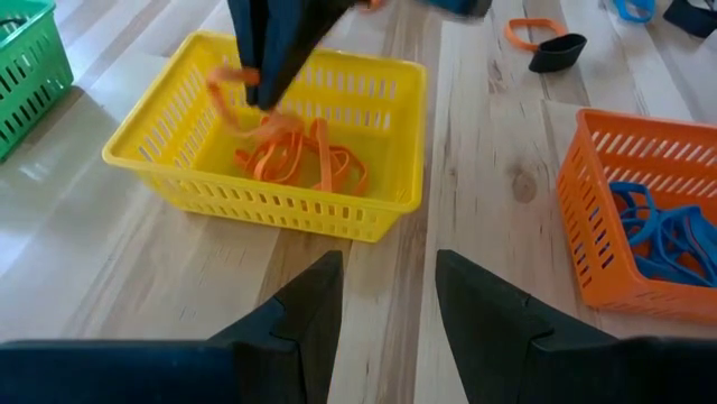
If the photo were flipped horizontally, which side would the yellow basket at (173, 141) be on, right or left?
right
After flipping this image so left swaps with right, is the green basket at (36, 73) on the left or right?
right
